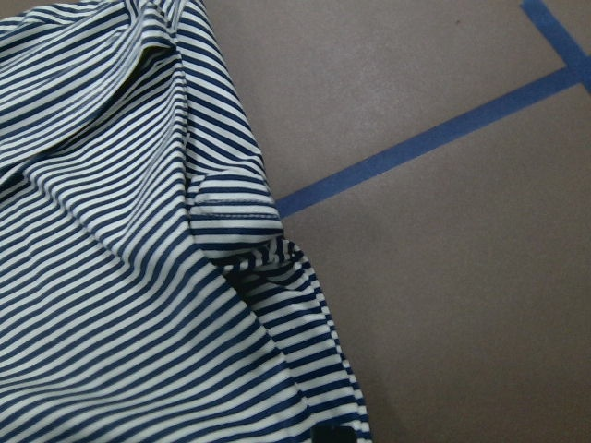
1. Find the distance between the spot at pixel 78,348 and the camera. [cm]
19.7 cm.
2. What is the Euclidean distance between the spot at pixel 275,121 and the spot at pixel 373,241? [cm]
8.1 cm.
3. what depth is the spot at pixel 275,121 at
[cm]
21.9 cm.
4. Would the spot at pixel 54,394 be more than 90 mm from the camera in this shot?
Yes.
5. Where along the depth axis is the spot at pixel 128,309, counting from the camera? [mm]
197 mm.
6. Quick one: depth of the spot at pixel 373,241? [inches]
7.4 in.
